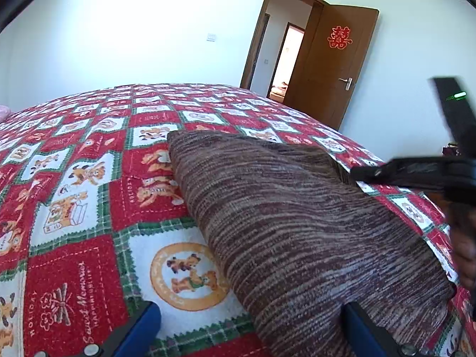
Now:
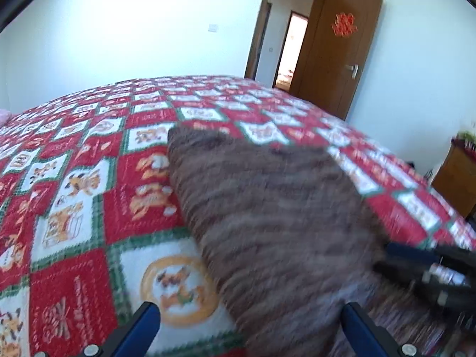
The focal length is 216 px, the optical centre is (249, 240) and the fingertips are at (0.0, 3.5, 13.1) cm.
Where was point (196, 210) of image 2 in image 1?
[199, 201]
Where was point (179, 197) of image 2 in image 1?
[183, 191]
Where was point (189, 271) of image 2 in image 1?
[199, 257]
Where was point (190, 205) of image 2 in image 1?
[193, 197]
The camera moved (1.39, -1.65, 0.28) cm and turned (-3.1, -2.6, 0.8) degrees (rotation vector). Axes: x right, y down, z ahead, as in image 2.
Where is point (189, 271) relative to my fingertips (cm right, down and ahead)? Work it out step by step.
Same point in image 1: (199, 257)
Lens distortion: small
Without the rotation = (199, 257) rotated by (3.1, 2.6, -0.8) degrees = (210, 246)
Disparity in y = 246 - 271 = -25 px
Pixels from centre = 246 - 240 = 6 px
Depth = (focal length * move down - pixels from centre * move ahead) / disparity = (216 * (-1.65) - 6 * 0.28) / (-25) = (-356.4 - 1.68) / (-25) = -358.08 / (-25) = 14.3 cm
Right of the camera = (x - centre x) * depth / focal length = (189 - 249) * 14.3 / 216 = -4.0 cm
Down from the camera = (y - centre y) * depth / focal length = (271 - 240) * 14.3 / 216 = 2.1 cm
From the fingertips = (right, down, depth) - fingertips = (-4.0, 2.1, 14.3) - (0.0, 3.5, 13.1) = (-4.0, -1.4, 1.2) cm
Would closing now pinch that exact spot? no
